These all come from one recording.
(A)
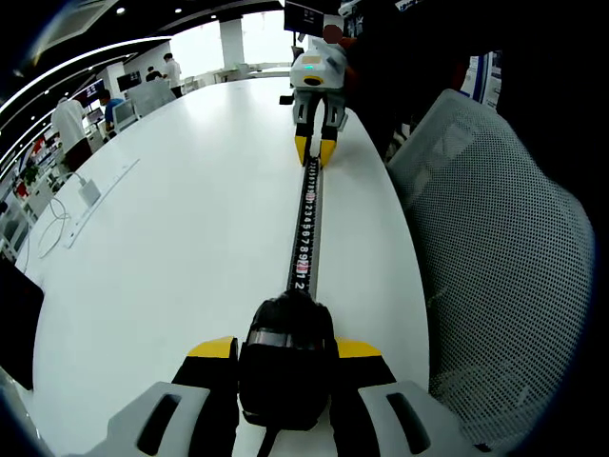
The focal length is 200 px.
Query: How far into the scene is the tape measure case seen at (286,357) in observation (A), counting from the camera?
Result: 7.7 centimeters.
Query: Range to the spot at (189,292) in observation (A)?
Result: 18.1 centimeters.
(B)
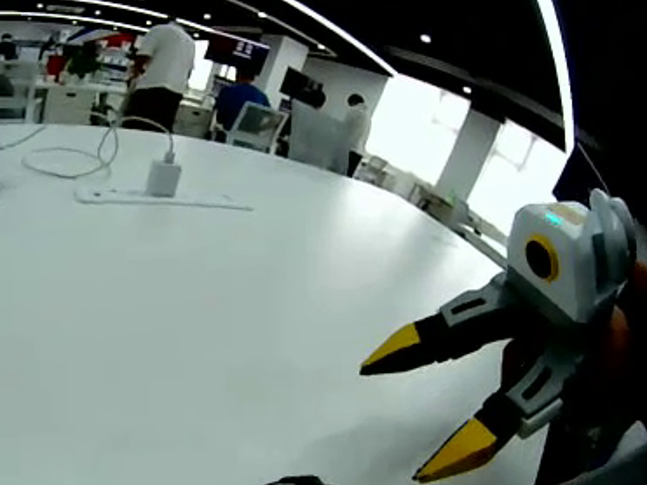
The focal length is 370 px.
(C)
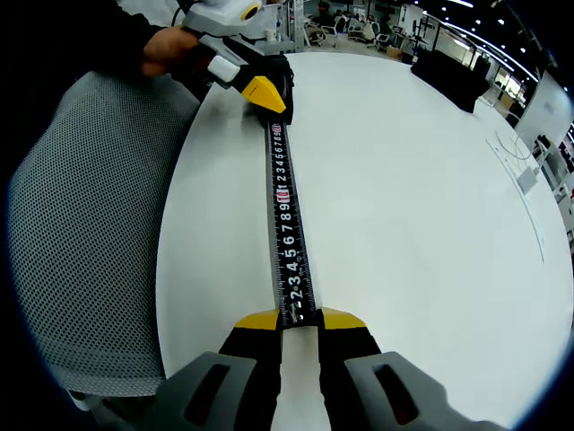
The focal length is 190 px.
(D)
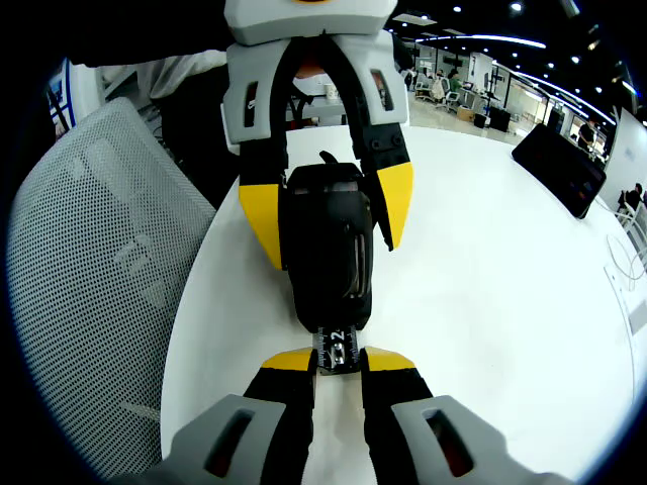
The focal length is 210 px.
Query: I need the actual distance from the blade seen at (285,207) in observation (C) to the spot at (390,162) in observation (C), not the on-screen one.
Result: 13.0 centimeters.
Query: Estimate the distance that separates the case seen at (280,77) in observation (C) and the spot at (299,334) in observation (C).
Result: 24.9 centimeters.
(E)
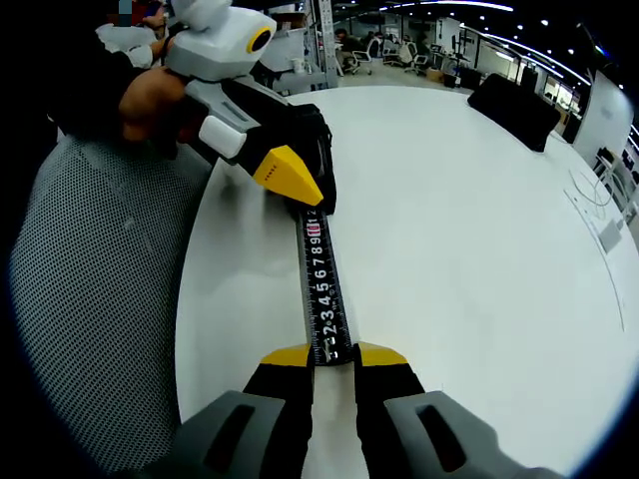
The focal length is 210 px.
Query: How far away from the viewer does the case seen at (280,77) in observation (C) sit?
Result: 17.2 centimeters.
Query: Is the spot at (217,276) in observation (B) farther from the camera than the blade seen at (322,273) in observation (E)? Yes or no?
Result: Yes.
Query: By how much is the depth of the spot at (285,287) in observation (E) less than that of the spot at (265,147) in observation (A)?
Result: 21.1 centimeters.
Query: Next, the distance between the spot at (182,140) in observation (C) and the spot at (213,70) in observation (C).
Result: 14.7 centimeters.
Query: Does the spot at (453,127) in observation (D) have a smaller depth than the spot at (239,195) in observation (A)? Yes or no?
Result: No.
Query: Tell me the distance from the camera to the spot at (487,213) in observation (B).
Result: 514.6 centimeters.
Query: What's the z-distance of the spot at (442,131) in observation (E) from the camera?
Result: 26.8 centimeters.
